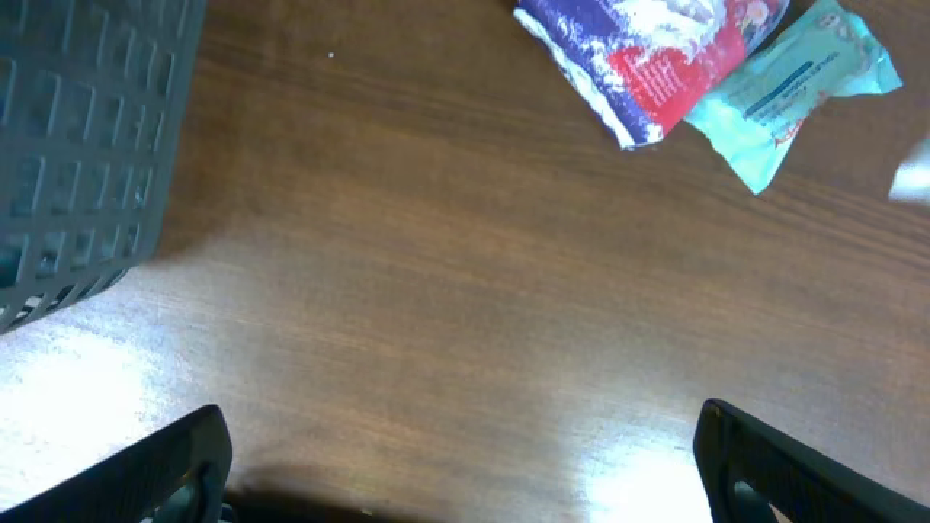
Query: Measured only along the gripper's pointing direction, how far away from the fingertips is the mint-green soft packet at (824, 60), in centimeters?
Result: 26.1 centimeters.
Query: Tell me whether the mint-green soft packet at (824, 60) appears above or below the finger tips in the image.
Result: Above.
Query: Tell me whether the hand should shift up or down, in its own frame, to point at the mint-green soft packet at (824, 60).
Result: Up.
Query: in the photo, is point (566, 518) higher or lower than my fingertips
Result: Lower.
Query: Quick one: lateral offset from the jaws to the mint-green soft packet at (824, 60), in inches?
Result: 9.2 inches right.
